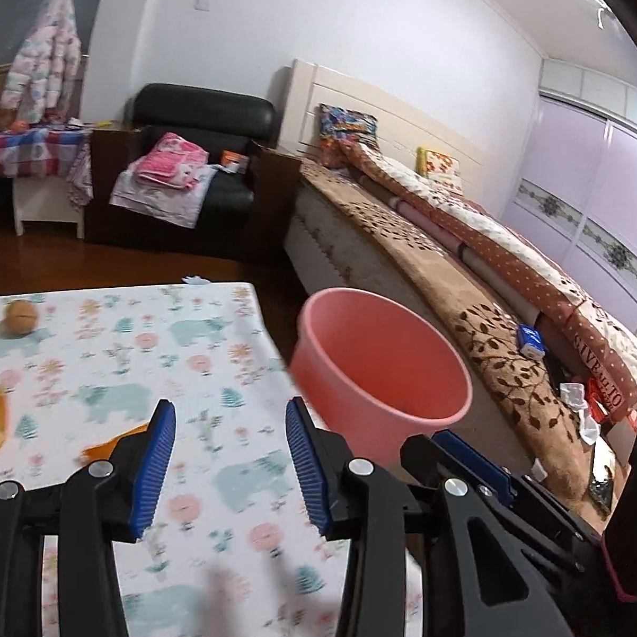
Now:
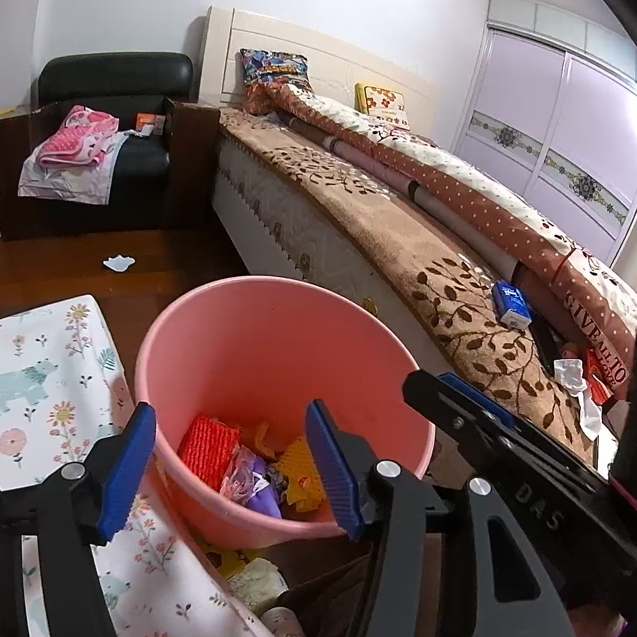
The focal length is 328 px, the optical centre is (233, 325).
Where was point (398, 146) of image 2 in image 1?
[453, 212]
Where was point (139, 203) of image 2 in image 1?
[220, 232]
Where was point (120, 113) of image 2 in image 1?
[208, 147]
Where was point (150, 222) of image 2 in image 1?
[226, 252]
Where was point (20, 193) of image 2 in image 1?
[112, 201]
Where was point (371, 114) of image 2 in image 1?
[429, 177]
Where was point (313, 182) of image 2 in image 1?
[383, 235]
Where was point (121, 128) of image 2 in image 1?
[209, 161]
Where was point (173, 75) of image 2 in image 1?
[258, 120]
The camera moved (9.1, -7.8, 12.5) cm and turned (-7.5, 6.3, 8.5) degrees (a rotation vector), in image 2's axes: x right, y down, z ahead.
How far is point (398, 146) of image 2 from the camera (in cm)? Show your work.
Match in image 1: (453, 212)
Lens distortion: too large to triangulate
Depth ≈ 67.7 cm
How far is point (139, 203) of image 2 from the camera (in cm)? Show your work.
Match in image 1: (220, 232)
Lens distortion: too large to triangulate
Depth ≈ 119.8 cm
